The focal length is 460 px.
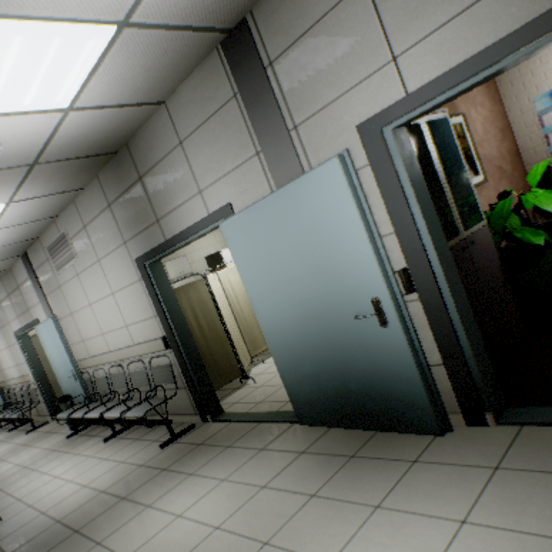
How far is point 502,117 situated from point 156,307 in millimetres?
5525

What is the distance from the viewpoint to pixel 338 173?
316 cm

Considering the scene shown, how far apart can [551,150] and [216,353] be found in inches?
214

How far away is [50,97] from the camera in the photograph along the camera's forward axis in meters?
3.28

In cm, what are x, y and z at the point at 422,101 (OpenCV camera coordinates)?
(83, -100, 292)

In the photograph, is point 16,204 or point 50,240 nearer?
point 16,204

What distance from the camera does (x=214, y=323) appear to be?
6.44 meters

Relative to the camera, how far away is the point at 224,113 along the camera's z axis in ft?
12.8

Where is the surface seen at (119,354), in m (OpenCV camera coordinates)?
(-2.32, 1.16, 6.37)

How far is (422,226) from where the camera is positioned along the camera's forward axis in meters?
3.14

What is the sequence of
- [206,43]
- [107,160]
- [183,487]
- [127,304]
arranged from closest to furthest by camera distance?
[206,43] → [183,487] → [107,160] → [127,304]

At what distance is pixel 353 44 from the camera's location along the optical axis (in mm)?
3103

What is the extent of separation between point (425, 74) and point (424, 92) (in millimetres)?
93

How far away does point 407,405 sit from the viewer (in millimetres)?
3340

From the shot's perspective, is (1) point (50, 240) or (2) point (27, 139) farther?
(1) point (50, 240)

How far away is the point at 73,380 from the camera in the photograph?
24.5ft

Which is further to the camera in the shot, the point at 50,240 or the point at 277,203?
the point at 50,240

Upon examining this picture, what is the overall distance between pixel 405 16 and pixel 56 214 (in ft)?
16.8

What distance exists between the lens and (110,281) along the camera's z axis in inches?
236

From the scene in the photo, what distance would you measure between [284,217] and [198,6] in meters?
1.51

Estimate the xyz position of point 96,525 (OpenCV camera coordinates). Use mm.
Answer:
(-1577, 2193, 3649)

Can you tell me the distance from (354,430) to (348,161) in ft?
7.08

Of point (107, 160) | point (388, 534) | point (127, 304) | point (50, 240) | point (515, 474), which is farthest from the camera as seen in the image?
point (50, 240)
